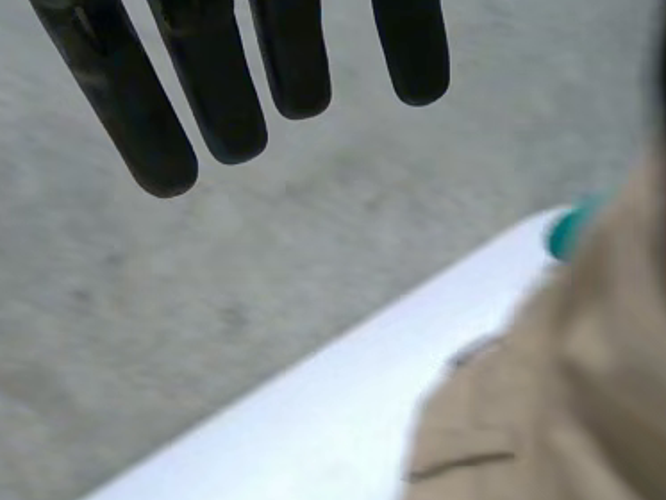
Input: Seen from the camera, which is farther off, the spot at (565,77) or the spot at (86,202)? Answer in a sentence.
Output: Depth comparison of the spot at (565,77) and the spot at (86,202): the farther is the spot at (565,77).
Input: Roughly how far is the spot at (29,138) from the spot at (565,77) in the actual scene? Answer in a sentence.
Output: From the spot at (29,138) to the spot at (565,77) it is 0.699 m.
Input: The spot at (308,179) is how far from the camera? Answer in a sentence.
Output: The picture puts the spot at (308,179) at a depth of 0.740 m.
Input: Distance of the spot at (220,184) from camera < 1 m? Answer yes or no.
Output: Yes.
Input: Estimate depth: the spot at (202,352). Answer in a sentence.
Output: The spot at (202,352) lies at roughly 0.664 m from the camera.
Input: Is the spot at (29,138) at less than 0.5 m from the camera? Answer yes or no.
Output: No.
